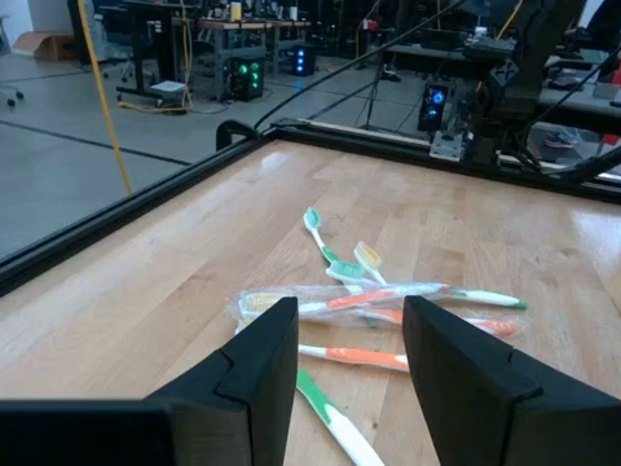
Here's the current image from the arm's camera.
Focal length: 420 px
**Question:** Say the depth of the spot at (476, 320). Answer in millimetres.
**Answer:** Approximately 355 mm

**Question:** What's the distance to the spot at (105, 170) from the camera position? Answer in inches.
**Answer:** Approximately 111.3 in

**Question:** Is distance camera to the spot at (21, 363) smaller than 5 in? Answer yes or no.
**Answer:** No

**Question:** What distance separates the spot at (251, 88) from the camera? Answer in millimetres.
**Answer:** Approximately 5055 mm

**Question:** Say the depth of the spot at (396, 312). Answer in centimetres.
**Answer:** Approximately 33.2 cm

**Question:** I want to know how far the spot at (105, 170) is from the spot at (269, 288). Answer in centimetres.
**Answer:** Approximately 284.9 cm

